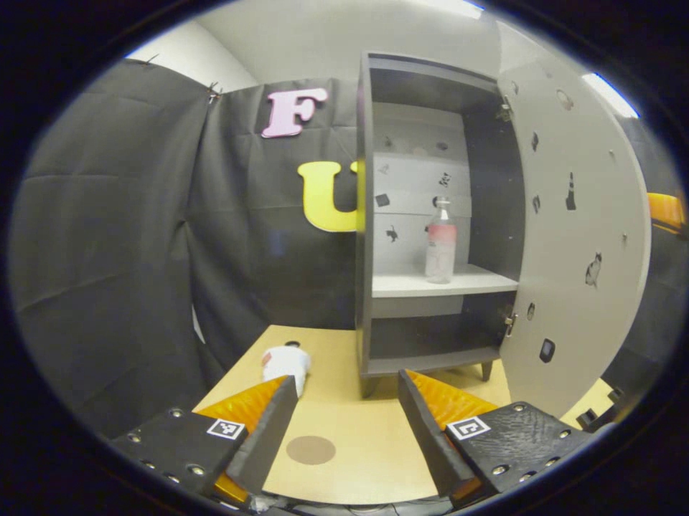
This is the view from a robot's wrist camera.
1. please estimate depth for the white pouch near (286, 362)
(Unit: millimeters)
approximately 519 millimetres
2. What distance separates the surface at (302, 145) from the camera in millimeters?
approximately 841 millimetres
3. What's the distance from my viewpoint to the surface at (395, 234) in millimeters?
approximately 687 millimetres
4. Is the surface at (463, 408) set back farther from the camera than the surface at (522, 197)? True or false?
false
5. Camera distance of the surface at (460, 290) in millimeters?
approximately 427 millimetres
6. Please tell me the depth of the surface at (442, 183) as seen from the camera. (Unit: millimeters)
approximately 655 millimetres
